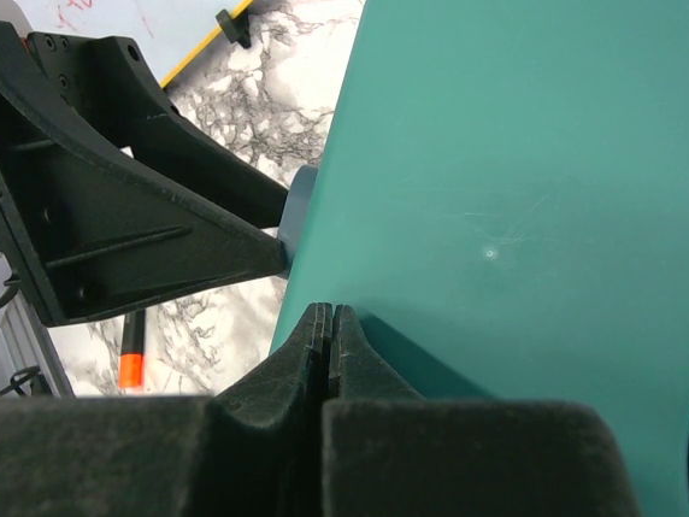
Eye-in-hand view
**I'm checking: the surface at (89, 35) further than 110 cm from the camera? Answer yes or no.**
no

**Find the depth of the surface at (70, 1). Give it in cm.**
approximately 50.6 cm

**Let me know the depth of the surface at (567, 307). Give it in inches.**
approximately 5.0 in

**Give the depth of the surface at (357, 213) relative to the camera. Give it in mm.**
approximately 160 mm

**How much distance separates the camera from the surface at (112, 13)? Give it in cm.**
approximately 50.3 cm

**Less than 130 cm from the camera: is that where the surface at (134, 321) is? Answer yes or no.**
yes

